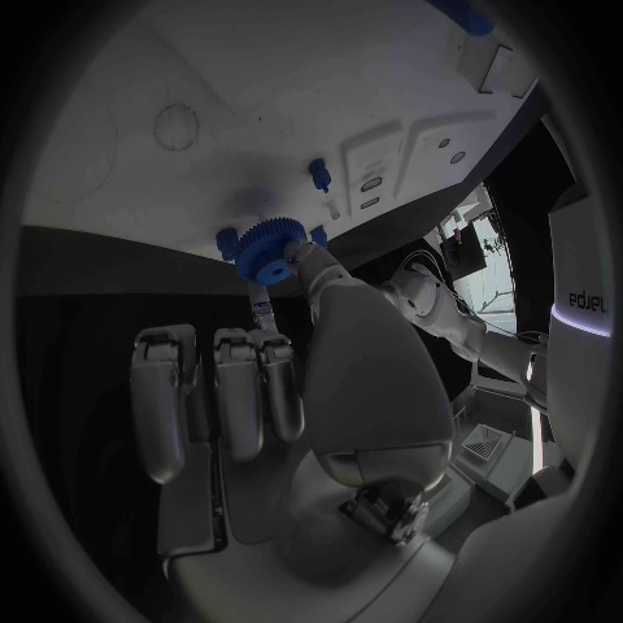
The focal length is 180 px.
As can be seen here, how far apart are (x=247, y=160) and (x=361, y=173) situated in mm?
102

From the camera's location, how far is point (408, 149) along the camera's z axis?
12.1 cm

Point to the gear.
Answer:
[269,251]

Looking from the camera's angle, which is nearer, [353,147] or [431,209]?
[353,147]

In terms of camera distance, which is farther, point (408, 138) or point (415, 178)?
point (415, 178)

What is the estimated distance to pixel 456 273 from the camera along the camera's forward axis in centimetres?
129.0

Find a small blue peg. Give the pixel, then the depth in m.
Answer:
[318, 168], 0.119 m

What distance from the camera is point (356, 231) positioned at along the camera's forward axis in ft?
0.99

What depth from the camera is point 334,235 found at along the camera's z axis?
277mm

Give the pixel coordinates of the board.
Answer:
(169,78)

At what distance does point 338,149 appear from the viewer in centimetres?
11.3

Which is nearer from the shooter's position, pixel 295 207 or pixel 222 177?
pixel 222 177

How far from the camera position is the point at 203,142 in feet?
0.22

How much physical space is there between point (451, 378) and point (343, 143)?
1586mm

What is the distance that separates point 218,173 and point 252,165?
23 mm

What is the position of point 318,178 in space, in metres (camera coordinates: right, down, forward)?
(0.009, -0.082, 0.120)

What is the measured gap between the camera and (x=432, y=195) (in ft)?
0.80

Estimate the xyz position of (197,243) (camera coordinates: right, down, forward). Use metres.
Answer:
(-0.103, -0.052, 0.142)

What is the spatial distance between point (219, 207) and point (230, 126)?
0.06 meters

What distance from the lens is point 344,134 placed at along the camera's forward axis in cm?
10.1
